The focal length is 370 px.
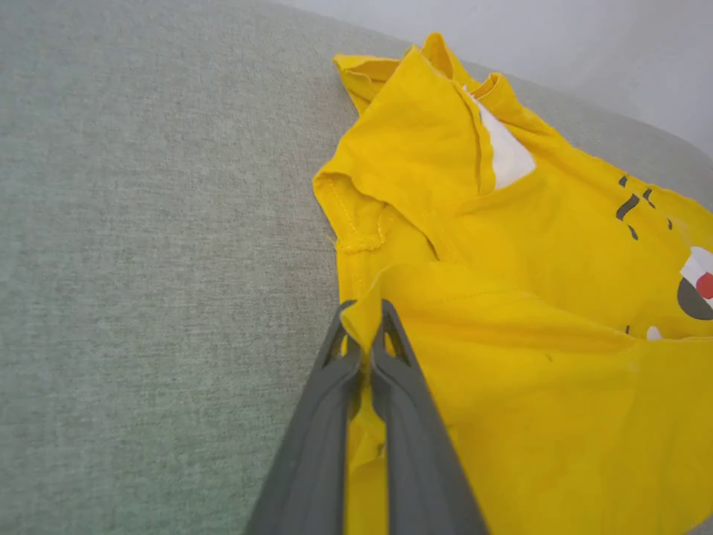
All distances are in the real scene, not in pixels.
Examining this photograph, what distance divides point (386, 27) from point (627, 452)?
0.454 meters

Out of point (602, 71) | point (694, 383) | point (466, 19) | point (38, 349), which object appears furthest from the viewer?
point (602, 71)

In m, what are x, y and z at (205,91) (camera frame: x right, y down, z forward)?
(-0.073, -0.086, 0.179)

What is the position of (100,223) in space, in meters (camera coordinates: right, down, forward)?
(-0.089, -0.015, 0.130)

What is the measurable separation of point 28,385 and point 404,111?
16.2 centimetres

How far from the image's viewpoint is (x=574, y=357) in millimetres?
141

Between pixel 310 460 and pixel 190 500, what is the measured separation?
0.223ft

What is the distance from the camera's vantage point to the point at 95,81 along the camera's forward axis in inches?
6.35

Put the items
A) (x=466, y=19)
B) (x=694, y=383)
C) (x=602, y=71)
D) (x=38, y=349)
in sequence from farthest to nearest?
(x=602, y=71) → (x=466, y=19) → (x=694, y=383) → (x=38, y=349)

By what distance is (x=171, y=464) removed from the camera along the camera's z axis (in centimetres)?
10.6

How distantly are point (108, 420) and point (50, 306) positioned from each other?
0.039 m

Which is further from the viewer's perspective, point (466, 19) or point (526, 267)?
point (466, 19)

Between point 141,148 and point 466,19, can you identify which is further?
point 466,19

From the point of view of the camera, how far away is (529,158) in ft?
0.604

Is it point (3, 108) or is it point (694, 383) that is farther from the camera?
point (694, 383)

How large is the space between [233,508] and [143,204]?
4.20 inches

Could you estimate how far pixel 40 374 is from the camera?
0.106 m

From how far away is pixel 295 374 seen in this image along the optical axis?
0.127 meters

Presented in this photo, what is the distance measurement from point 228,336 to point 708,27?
2.405ft

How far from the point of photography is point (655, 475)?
0.480 ft

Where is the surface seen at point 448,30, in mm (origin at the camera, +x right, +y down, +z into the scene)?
(111, -289, 427)

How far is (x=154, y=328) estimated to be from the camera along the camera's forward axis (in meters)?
0.120

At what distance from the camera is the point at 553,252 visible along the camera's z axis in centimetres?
19.4
